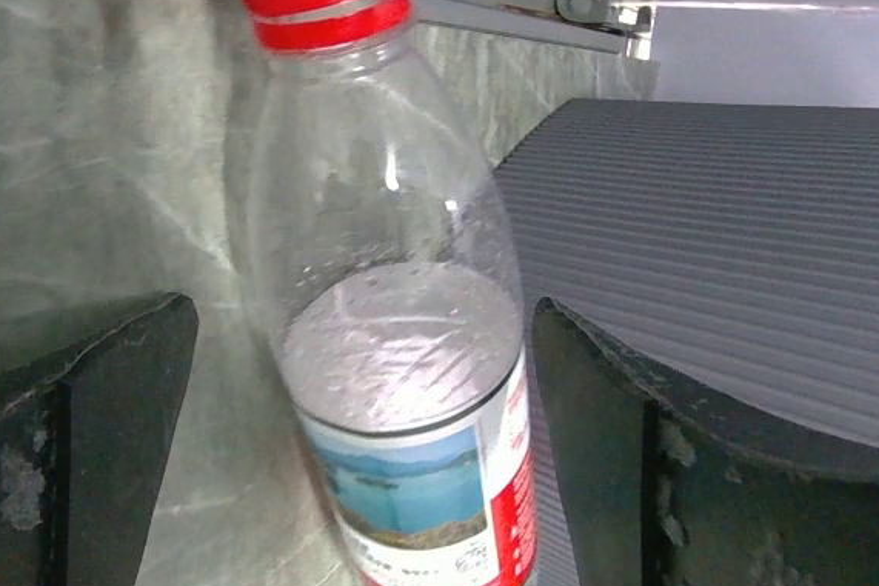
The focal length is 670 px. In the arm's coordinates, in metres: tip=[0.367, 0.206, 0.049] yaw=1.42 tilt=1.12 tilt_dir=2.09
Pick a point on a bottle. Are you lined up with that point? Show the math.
Bottle: pixel (377, 237)
Going straight down, the gripper lands at: (360, 308)
Offset right in the picture ≈ -0.001 m
Offset up in the picture ≈ 0.017 m
Picture right, in the arm's axes = (cos(yaw), sin(yaw)) = (cos(1.42), sin(1.42)) = (0.150, 0.989)
Picture up, in the arm's axes = (-sin(yaw), cos(yaw)) = (-0.989, 0.150)
Move = offset right · picture right + offset up · picture up = -0.001 · (0.150, 0.989) + 0.017 · (-0.989, 0.150) = (-0.017, 0.002) m
Goal = tip + move = (0.367, 0.206) + (-0.017, 0.002) = (0.350, 0.208) m
Length of the move = √((-0.017)² + 0.002²) = 0.017 m
Lined up (within 0.02 m)? 0.017 < 0.02, so yes
